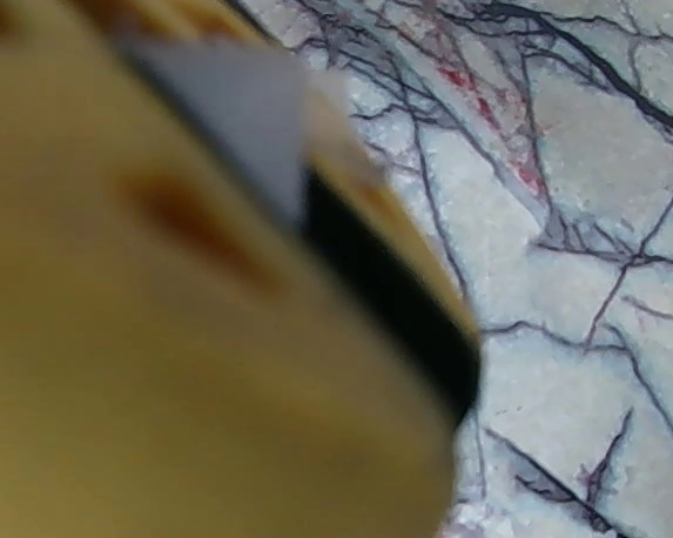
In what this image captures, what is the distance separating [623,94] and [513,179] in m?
0.058

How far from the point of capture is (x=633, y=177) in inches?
10.33

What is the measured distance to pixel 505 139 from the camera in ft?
0.920

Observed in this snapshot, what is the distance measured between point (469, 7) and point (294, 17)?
0.250 ft

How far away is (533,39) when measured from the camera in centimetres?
29.6

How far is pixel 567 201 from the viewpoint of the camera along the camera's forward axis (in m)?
0.265

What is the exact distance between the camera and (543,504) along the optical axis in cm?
22.6

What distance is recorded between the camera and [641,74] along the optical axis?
10.94 inches

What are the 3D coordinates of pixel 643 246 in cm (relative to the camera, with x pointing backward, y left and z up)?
(-25.2, -10.6, 0.8)

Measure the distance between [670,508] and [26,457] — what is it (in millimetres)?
231

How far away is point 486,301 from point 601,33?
0.122 m

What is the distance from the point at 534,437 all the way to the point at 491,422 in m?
0.015

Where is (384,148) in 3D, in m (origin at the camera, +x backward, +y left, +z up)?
(-0.290, -0.019, 0.044)

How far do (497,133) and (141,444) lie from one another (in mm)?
269

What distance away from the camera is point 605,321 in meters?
0.245

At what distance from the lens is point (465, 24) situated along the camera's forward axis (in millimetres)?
306

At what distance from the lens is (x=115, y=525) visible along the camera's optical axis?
28 millimetres

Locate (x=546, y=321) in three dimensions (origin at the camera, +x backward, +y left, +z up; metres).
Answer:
(-0.250, -0.069, -0.016)
